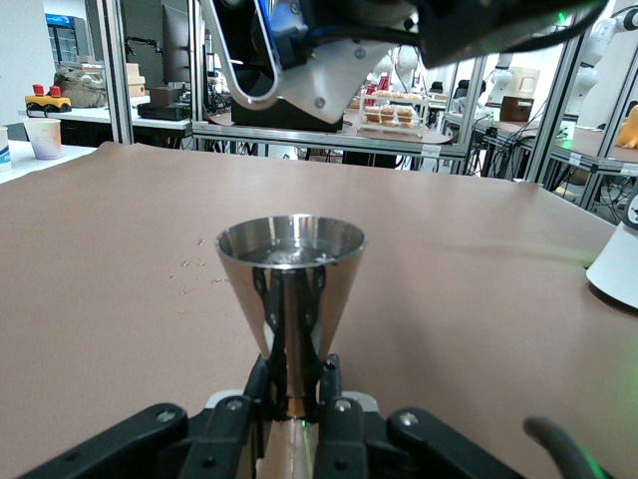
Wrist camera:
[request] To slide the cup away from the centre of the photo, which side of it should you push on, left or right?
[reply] right
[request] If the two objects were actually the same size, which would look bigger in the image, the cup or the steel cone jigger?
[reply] the steel cone jigger
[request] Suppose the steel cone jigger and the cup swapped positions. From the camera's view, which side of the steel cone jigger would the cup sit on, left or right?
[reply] right
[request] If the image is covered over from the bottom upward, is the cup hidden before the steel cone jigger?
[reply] no
